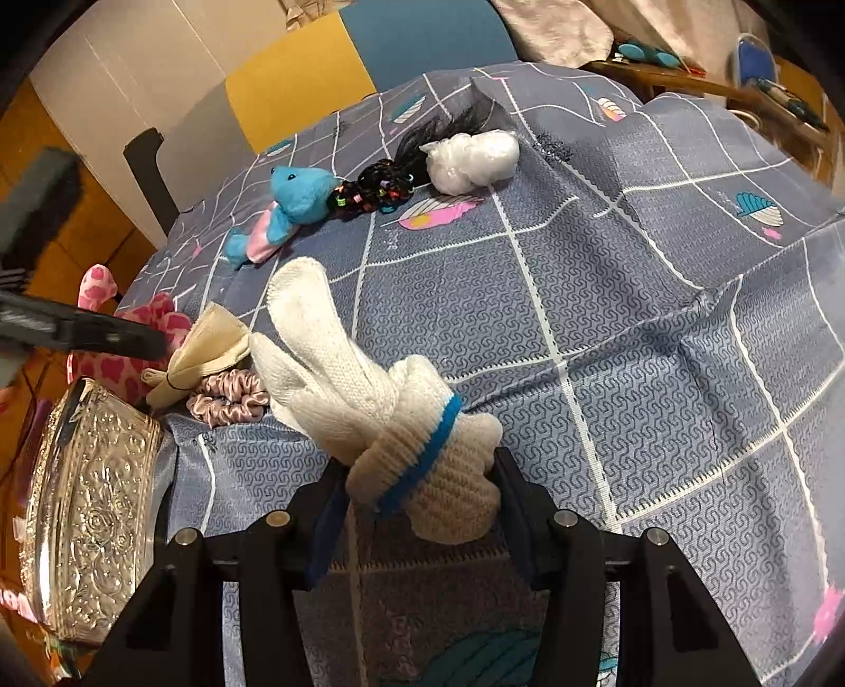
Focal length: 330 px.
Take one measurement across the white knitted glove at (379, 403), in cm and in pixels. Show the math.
True size ≈ 4.2 cm
Edges: (334, 456), (421, 356)
Size in the image = √((421 - 334)² + (456 - 356)²) = 133 px
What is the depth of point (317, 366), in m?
0.103
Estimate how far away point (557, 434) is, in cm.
11.7
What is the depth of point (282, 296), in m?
0.109
